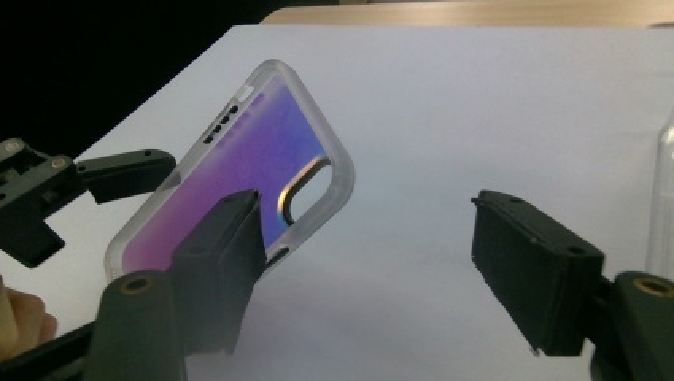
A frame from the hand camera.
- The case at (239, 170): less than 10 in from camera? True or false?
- True.
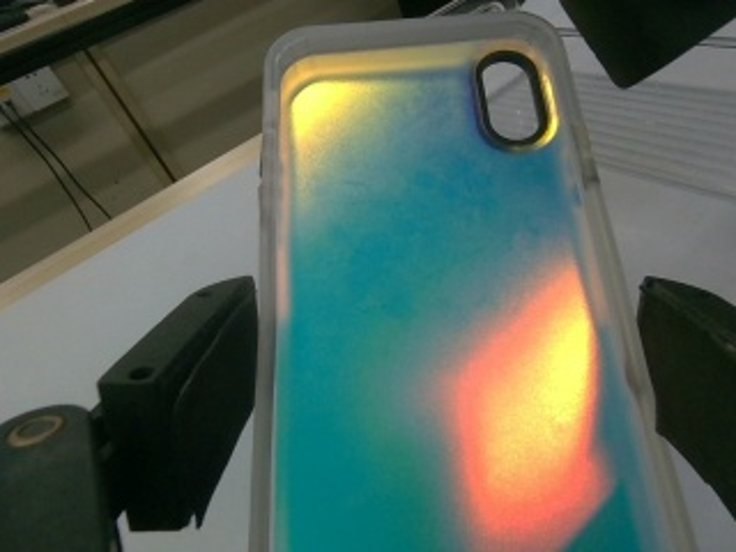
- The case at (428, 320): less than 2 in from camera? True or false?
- False.
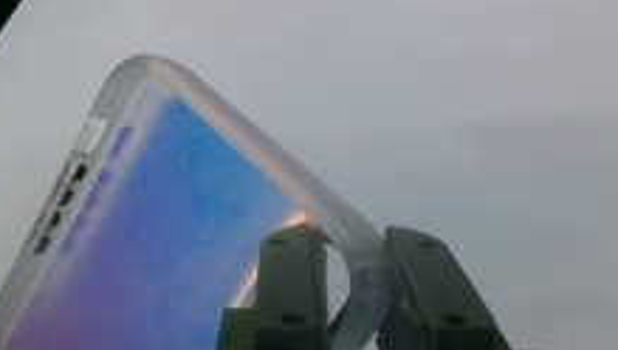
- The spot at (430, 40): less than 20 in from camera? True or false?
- True.
